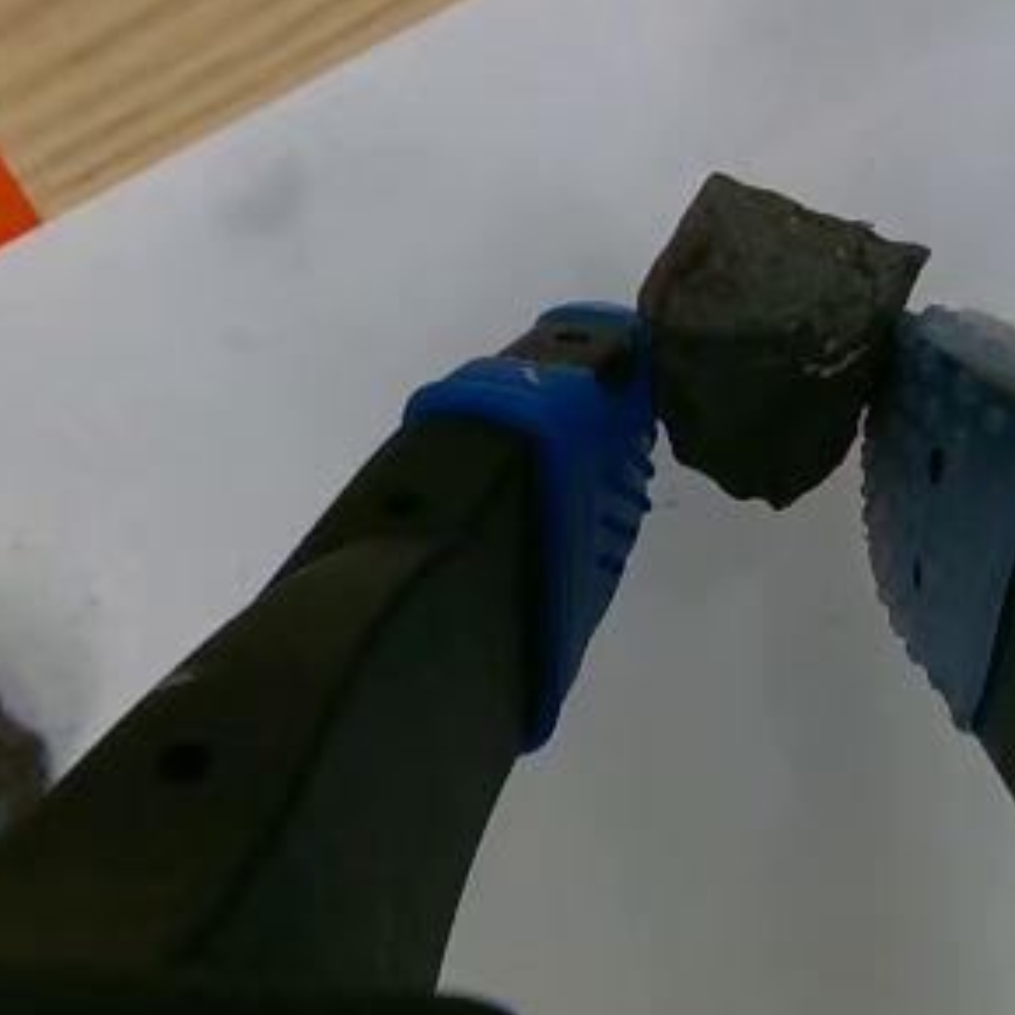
Operator: What does the dark grey mineral measure across in metres?
Robot: 0.025 m.
Operator: If you measured straight from the dark grey mineral at (771, 330) to the white paper at (355, 330) with a ruler, what would you get in metres?
Robot: 0.043 m.
